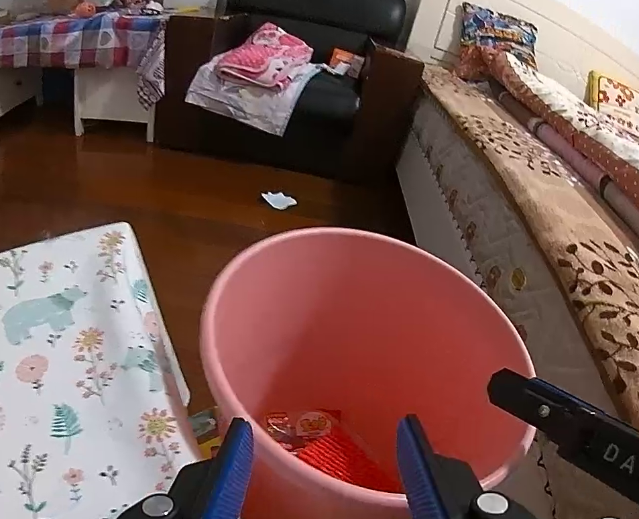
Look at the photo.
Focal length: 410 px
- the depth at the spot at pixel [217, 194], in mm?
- ~1355 mm
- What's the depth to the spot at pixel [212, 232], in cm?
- ~119.2 cm
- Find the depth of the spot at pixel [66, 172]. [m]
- ~1.326 m
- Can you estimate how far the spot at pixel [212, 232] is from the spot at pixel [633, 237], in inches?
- ~42.1 in
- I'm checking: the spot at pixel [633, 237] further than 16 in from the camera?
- Yes
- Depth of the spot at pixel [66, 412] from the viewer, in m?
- ~0.195 m
